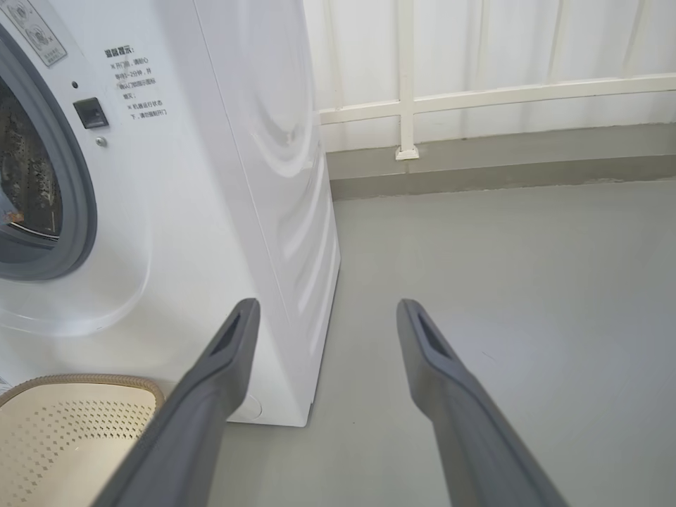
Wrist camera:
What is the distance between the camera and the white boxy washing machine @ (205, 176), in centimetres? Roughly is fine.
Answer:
Roughly 26 centimetres.
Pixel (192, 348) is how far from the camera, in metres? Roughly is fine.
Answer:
0.39 metres.
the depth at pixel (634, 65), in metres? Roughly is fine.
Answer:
I'd estimate 0.90 metres.
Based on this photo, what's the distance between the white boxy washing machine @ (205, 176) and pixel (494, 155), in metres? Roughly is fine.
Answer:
Looks like 0.97 metres.
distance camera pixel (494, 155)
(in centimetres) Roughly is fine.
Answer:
I'd estimate 102 centimetres.
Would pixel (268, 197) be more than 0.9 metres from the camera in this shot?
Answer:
no
